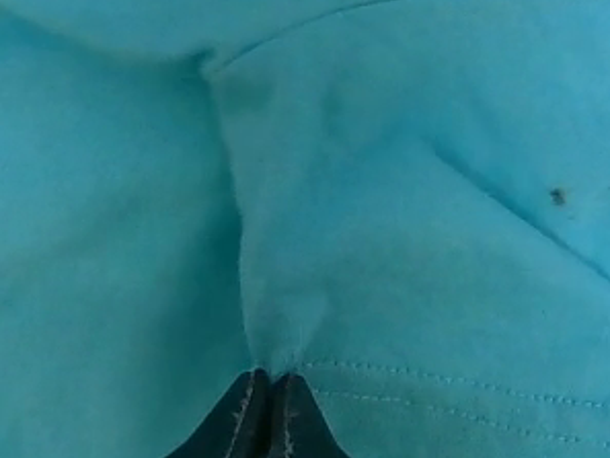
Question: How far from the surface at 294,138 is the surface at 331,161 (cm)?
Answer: 0.8 centimeters.

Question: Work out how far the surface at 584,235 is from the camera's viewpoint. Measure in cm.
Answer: 14.5 centimeters.

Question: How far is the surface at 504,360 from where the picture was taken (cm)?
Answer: 14.7 centimeters.

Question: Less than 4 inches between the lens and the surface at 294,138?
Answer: No.

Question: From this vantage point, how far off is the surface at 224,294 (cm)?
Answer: 15.4 centimeters.

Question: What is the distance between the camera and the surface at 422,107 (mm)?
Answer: 144 millimeters.

